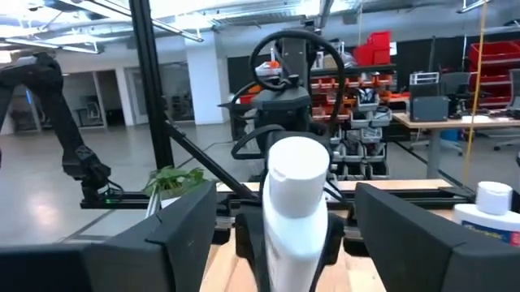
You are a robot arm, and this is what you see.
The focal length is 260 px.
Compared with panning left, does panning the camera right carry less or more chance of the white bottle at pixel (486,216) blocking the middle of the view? More.
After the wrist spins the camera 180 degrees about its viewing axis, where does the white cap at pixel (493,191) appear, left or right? Left.
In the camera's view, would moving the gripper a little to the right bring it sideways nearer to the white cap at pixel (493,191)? Yes.
